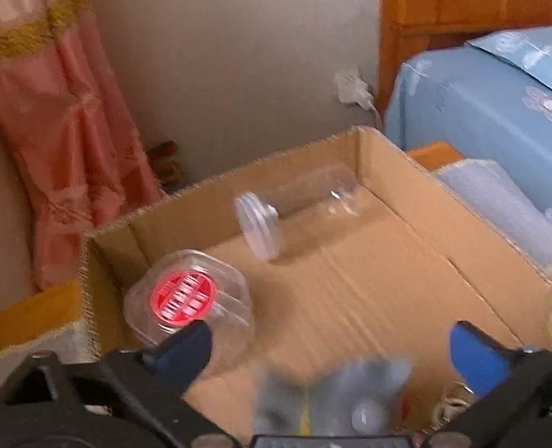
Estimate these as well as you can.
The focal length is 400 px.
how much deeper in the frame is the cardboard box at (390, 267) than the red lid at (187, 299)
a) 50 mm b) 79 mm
a

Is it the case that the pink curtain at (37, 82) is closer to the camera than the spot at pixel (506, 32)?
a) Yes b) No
a

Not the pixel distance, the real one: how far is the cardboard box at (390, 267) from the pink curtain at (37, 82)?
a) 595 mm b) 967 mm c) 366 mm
a

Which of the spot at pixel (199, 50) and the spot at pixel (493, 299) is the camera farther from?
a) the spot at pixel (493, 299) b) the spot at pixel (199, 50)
b

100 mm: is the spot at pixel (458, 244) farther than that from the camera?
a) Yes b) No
a

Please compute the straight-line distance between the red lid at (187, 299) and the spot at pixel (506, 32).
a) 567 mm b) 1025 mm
b

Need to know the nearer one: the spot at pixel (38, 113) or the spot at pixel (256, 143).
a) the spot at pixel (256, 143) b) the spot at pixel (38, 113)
b

